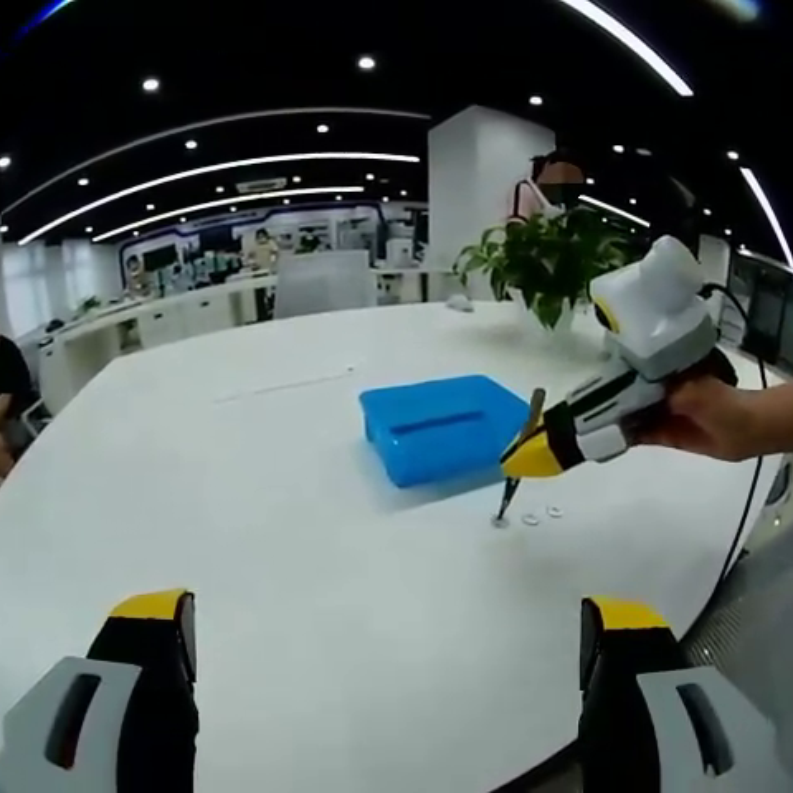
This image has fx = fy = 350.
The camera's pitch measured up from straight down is 65 deg.
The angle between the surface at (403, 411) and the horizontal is 80 deg.
